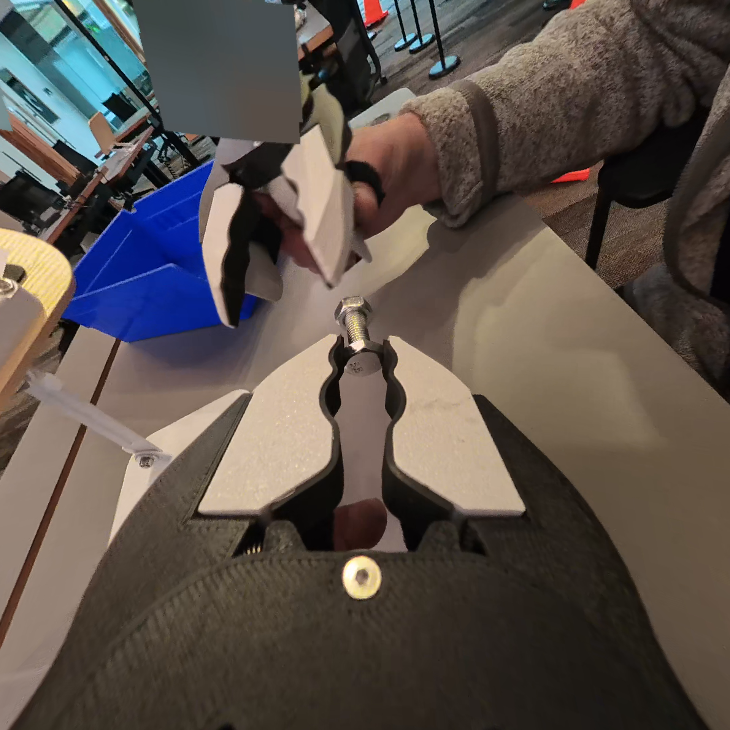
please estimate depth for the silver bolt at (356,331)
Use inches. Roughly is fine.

Roughly 5 inches

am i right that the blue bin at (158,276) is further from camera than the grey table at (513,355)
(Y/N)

Y

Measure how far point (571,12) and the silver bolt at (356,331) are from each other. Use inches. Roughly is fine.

Roughly 12 inches

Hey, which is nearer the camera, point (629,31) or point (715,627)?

Point (715,627)

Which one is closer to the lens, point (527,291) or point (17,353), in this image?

Point (17,353)

